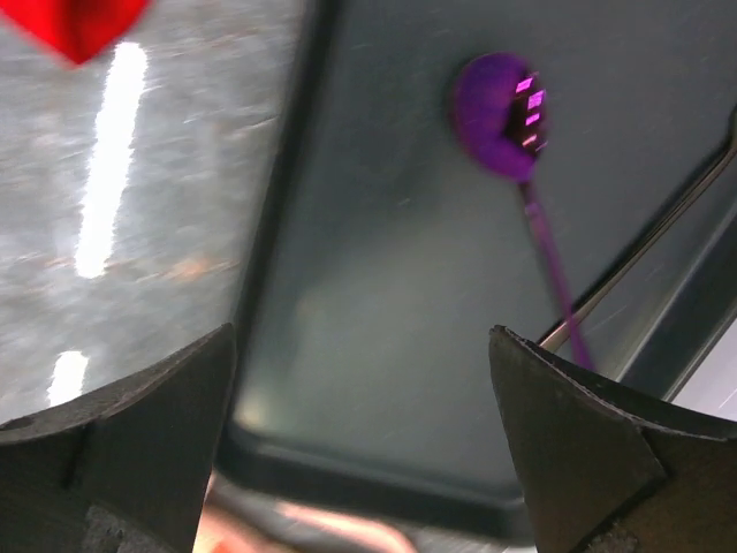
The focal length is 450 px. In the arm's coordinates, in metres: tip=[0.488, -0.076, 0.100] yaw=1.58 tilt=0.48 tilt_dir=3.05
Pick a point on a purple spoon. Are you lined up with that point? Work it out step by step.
Purple spoon: pixel (498, 92)
Where the gripper would land: (352, 253)
Error right in the image: about 0.063 m
Error up in the image: about 0.076 m
Image right, in the arm's axes = (cos(yaw), sin(yaw)) = (cos(1.58), sin(1.58)) = (-0.009, 1.000)
Image up, in the arm's axes = (-sin(yaw), cos(yaw)) = (-1.000, -0.009)
Move = error right * image right + error up * image up = 0.063 * (-0.009, 1.000) + 0.076 * (-1.000, -0.009) = (-0.077, 0.062) m
Target = tip + move = (0.488, -0.076) + (-0.077, 0.062) = (0.411, -0.014) m
Length of the move = sqrt((-0.077)^2 + 0.062^2) = 0.099 m
Lined up (within 0.02 m)? 0.099 >= 0.02, so no
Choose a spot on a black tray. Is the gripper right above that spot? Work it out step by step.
Black tray: pixel (395, 252)
Where the gripper would land: (352, 253)
Error right in the image: about 0.022 m
Error up in the image: about 0.000 m
Image right, in the arm's axes = (cos(yaw), sin(yaw)) = (cos(1.58), sin(1.58)) = (-0.009, 1.000)
Image up, in the arm's axes = (-sin(yaw), cos(yaw)) = (-1.000, -0.009)
Move = error right * image right + error up * image up = 0.022 * (-0.009, 1.000) + 0.000 * (-1.000, -0.009) = (0.000, 0.022) m
Target = tip + move = (0.488, -0.076) + (0.000, 0.022) = (0.488, -0.054) m
Length of the move = sqrt(0.000^2 + 0.022^2) = 0.022 m
Lined up (within 0.02 m)? 0.022 >= 0.02, so no
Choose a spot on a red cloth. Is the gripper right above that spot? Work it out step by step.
Red cloth: pixel (77, 29)
Where the gripper would land: (352, 253)
Error right in the image: about -0.105 m
Error up in the image: about 0.100 m
Image right, in the arm's axes = (cos(yaw), sin(yaw)) = (cos(1.58), sin(1.58)) = (-0.009, 1.000)
Image up, in the arm's axes = (-sin(yaw), cos(yaw)) = (-1.000, -0.009)
Move = error right * image right + error up * image up = -0.105 * (-0.009, 1.000) + 0.100 * (-1.000, -0.009) = (-0.099, -0.106) m
Target = tip + move = (0.488, -0.076) + (-0.099, -0.106) = (0.389, -0.182) m
Length of the move = sqrt((-0.099)^2 + (-0.106)^2) = 0.145 m
Lined up (within 0.02 m)? 0.145 >= 0.02, so no
